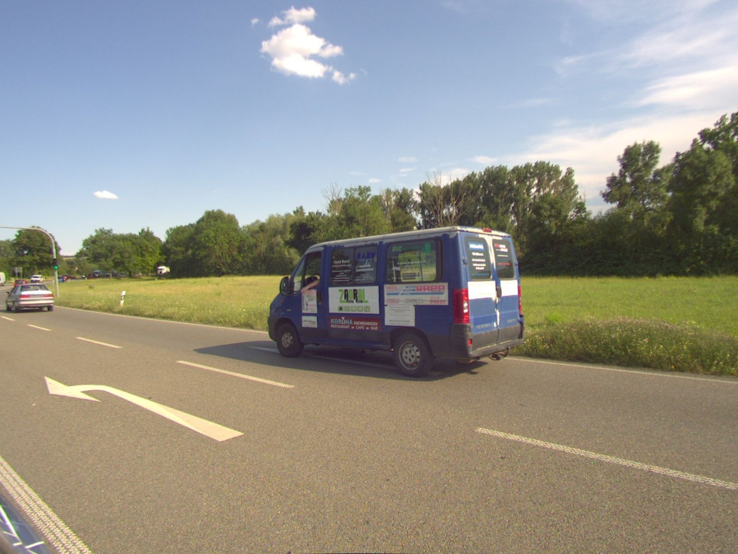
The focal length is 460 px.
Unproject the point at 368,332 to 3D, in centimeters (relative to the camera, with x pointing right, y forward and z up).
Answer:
(-1, 712, -83)

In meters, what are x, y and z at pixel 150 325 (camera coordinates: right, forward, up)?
(-7.59, 15.87, -1.63)

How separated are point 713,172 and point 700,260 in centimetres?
633

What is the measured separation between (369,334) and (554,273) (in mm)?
2930

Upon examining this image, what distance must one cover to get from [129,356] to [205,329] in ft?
16.7

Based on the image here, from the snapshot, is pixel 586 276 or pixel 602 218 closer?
pixel 586 276

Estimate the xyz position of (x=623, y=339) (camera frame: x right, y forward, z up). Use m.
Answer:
(4.09, 7.47, -0.97)

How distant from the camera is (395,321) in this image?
265 inches

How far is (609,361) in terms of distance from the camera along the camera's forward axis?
7.52m

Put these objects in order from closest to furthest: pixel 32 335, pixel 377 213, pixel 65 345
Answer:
pixel 65 345, pixel 32 335, pixel 377 213

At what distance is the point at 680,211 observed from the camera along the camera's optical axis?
38009mm

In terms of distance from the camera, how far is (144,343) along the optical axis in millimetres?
10824

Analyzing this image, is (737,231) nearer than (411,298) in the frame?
No

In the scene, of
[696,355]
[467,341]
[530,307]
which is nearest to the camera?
[530,307]

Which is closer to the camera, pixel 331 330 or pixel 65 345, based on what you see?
pixel 331 330

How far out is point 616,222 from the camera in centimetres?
3780

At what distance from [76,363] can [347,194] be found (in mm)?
62071

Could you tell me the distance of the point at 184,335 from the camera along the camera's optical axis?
12.4m

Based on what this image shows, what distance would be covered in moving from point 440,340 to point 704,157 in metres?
38.7

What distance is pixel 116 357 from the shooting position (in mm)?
8995

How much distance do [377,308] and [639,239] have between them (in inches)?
1459

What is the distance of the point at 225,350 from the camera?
961 cm

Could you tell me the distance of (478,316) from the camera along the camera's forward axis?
590cm
